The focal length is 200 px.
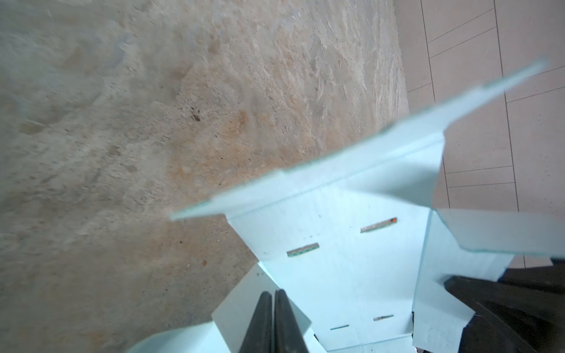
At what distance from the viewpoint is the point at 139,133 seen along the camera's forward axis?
0.134 m

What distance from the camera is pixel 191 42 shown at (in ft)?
0.531

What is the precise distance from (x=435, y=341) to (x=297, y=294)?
0.167 m

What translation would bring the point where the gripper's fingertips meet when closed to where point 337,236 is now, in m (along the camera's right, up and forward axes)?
(0.037, 0.025, 0.017)

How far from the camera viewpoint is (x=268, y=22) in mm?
219

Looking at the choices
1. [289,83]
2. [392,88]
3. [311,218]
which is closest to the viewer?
[311,218]

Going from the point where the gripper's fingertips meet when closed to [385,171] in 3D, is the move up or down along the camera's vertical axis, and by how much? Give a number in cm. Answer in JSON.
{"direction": "up", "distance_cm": 5.8}

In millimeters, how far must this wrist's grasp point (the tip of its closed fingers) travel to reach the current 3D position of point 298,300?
73

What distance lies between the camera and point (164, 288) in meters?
0.136

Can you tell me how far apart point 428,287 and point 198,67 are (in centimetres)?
24.4

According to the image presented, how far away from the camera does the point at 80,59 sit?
0.387 feet

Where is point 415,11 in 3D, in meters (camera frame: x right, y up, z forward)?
(0.388, 0.451, 0.538)

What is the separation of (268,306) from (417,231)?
0.093 meters

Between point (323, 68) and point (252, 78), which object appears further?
point (323, 68)

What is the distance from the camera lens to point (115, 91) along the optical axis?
0.418ft

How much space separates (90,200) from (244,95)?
0.142 m

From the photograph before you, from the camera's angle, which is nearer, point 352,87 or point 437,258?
point 437,258

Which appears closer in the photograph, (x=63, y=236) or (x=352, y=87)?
(x=63, y=236)

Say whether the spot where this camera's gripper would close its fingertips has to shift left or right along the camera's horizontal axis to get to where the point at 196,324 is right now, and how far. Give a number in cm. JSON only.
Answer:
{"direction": "left", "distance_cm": 5.6}

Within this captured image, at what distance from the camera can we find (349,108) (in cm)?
32.3

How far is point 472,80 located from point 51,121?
2.467ft

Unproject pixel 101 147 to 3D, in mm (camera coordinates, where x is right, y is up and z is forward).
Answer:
(-105, 23, 121)

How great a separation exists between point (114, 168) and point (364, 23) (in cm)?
47.9

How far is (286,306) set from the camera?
81 millimetres

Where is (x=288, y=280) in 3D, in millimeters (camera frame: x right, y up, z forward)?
(11, -61, 138)

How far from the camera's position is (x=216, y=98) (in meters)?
0.172

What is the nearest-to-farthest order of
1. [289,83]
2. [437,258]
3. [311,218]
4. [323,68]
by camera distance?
1. [311,218]
2. [437,258]
3. [289,83]
4. [323,68]
